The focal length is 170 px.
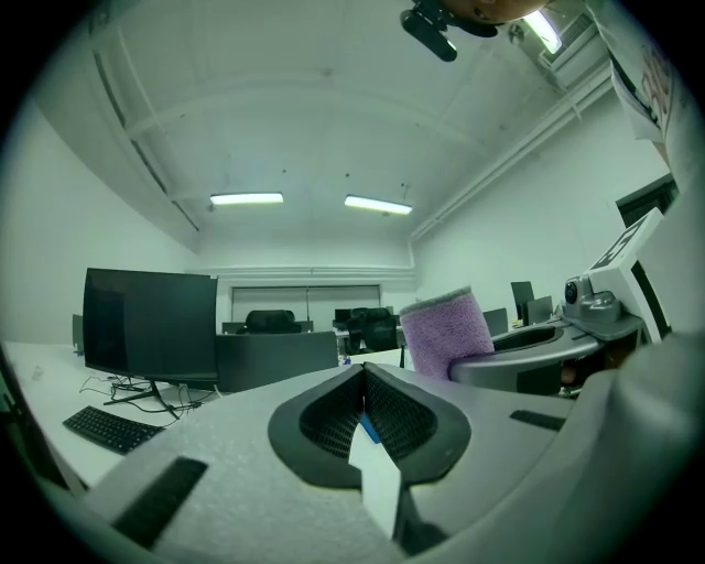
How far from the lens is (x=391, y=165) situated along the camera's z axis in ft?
8.128

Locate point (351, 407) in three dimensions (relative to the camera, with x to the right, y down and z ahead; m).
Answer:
(-0.004, 0.078, 0.088)

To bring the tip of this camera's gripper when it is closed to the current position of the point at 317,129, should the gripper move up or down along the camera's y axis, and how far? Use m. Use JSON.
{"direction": "up", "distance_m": 2.154}

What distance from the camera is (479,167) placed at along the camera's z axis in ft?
7.448

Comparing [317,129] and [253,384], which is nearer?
[253,384]

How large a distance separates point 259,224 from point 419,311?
4299mm

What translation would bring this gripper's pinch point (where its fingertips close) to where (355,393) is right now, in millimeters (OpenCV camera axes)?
(-10, 18, -17)

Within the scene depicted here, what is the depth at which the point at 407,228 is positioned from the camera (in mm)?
4188

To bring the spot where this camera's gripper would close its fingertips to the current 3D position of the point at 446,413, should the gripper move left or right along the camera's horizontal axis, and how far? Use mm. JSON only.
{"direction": "right", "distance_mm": 24}

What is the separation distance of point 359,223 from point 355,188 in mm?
1047

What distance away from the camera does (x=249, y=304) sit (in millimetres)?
3350

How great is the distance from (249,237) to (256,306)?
62.72 inches

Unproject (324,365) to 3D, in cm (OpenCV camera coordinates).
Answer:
(-13.7, 33.7, 61.4)

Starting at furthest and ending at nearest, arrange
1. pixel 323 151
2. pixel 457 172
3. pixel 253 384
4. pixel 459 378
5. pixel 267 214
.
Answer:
1. pixel 267 214
2. pixel 457 172
3. pixel 323 151
4. pixel 253 384
5. pixel 459 378

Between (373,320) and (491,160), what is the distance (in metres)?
3.218

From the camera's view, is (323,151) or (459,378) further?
(323,151)

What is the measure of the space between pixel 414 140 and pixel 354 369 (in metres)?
3.000

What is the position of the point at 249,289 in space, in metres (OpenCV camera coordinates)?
(-2.497, 0.190, 3.399)

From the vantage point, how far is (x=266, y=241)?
341.5 centimetres

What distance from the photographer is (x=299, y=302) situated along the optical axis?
367.4 cm

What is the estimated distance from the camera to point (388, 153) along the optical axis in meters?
2.252

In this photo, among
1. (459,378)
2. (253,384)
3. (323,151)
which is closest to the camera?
(459,378)

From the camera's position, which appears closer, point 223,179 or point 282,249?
point 223,179

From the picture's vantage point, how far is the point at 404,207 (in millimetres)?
2721

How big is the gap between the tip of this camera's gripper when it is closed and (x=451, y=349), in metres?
0.063

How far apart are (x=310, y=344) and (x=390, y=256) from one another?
366.7 cm

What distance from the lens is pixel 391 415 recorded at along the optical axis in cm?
7.3
